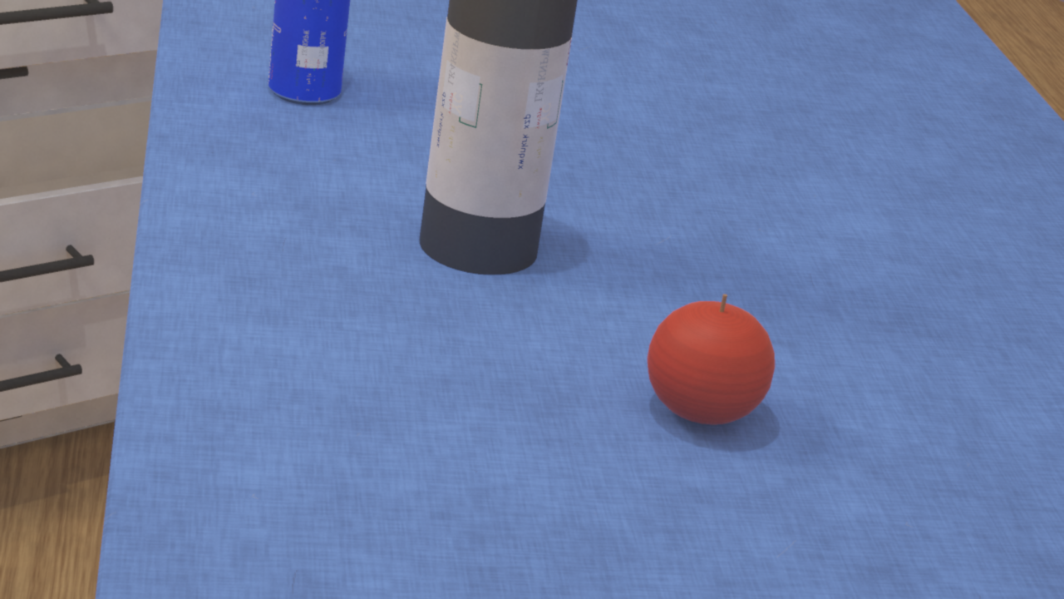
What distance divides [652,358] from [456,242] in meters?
0.18

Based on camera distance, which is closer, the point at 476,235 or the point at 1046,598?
the point at 1046,598

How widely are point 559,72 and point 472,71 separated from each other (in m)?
0.05

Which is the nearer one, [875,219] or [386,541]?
[386,541]

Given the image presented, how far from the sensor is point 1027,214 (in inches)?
55.30

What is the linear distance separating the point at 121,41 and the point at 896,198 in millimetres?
799

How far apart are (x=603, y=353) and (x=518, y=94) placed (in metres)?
0.16

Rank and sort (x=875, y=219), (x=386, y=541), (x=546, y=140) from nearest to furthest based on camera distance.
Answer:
(x=386, y=541) < (x=546, y=140) < (x=875, y=219)

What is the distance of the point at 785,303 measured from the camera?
48.28 inches

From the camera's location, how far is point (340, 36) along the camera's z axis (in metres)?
1.38

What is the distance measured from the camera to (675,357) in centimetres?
105.1

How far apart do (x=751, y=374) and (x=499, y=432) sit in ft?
0.46

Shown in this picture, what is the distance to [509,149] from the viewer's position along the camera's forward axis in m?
1.16

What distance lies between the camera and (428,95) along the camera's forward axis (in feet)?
4.74

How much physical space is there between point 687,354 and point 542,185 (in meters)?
0.20

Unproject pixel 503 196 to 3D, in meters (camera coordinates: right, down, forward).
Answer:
(-0.017, -0.062, 1.179)

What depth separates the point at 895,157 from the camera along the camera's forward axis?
146.4cm

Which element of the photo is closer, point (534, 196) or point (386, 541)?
point (386, 541)

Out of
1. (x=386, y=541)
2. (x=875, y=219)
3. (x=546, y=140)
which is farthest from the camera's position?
(x=875, y=219)

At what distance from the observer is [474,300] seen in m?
1.17

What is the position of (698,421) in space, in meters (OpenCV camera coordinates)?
(0.092, 0.067, 1.067)

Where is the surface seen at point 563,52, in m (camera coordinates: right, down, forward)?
(0.019, -0.147, 1.153)

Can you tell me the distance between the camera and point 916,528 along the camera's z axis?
101.9 centimetres
